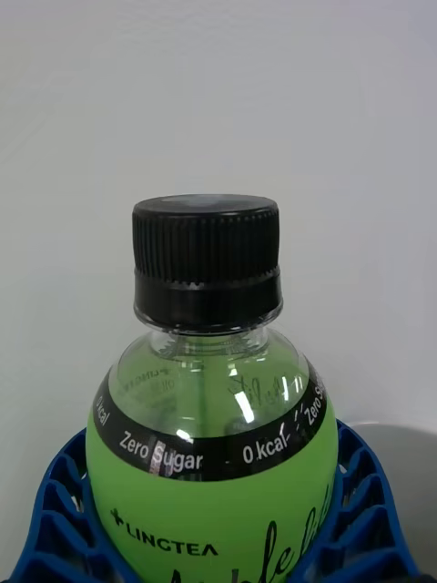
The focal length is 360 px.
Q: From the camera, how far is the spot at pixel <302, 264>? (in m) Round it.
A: 0.31
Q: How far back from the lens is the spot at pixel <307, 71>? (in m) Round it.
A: 0.29
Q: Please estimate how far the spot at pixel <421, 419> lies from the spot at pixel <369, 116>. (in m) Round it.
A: 0.36
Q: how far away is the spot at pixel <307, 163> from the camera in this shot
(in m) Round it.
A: 0.29
